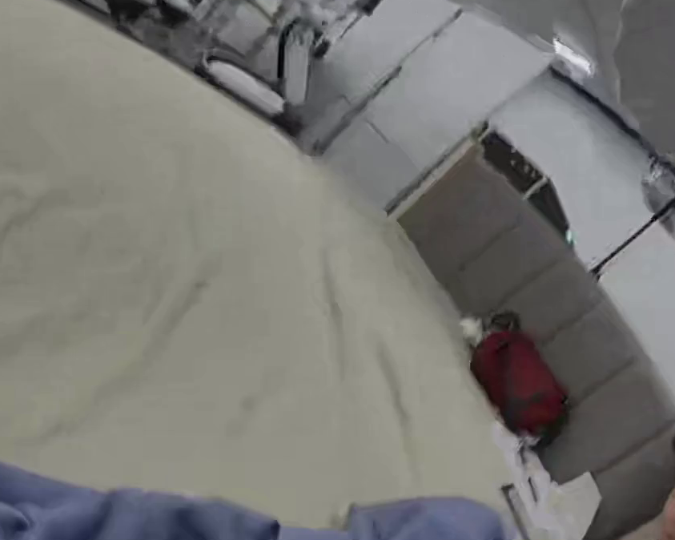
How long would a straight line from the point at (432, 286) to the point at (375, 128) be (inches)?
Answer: 97.2 inches
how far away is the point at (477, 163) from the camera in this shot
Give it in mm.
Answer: 1404 millimetres
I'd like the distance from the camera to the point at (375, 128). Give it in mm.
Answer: 3388 millimetres
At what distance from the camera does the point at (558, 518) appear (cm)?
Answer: 74.9 centimetres
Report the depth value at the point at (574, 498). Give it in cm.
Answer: 81.5 centimetres
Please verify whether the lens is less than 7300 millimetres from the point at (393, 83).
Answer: yes
